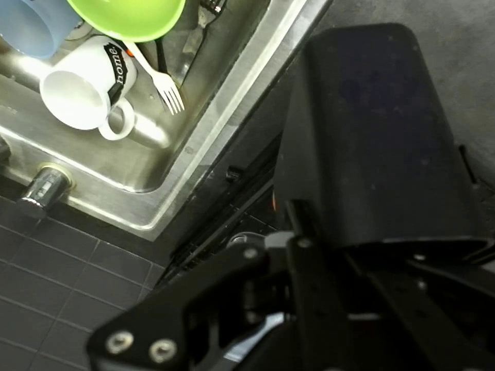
Treated as a south-up map, would the light-blue cup lie to the north of the white mug?
no
If this photo were printed and then turned round through a full circle, which side would the light-blue cup be on, left or right?
left
Would the white mug survive a crop that discards the left half of the image?
no
